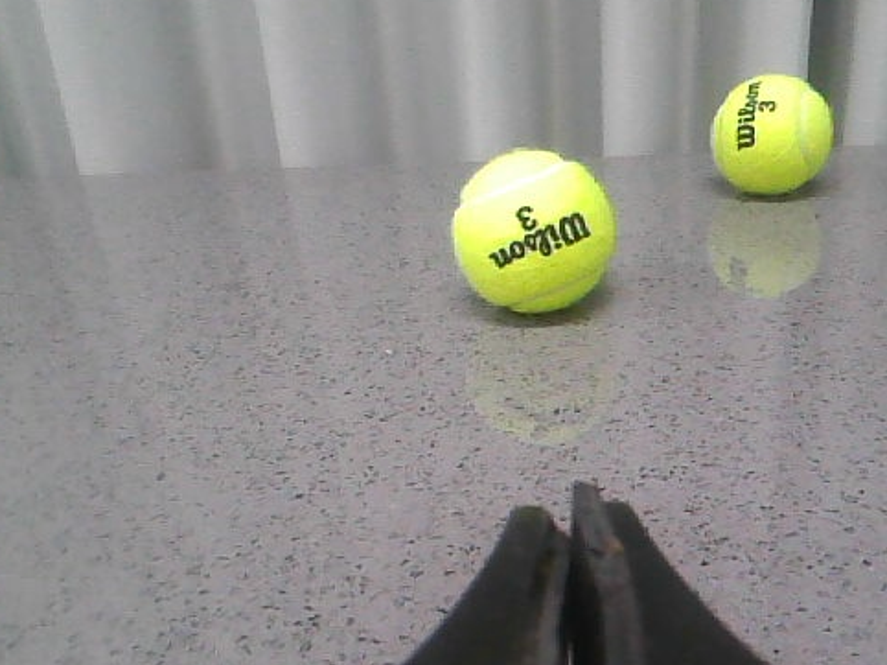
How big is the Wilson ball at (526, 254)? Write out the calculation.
Actual size ~ 6.6 cm
Opposite edges: (510, 310), (557, 155)
Size in the image = sqrt((557 - 510)**2 + (310 - 155)**2) = 162 px
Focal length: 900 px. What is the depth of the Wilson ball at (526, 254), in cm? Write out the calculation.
Depth = focal length * actual size / size in the image = 900 * 6.6 / 162 = 36.7 cm
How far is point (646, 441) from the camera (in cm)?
29.2
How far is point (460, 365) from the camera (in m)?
0.348
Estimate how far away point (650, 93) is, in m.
0.643
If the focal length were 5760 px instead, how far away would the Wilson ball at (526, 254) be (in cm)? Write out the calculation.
Depth = focal length * actual size / size in the image = 5760 * 6.6 / 162 = 234.7 cm
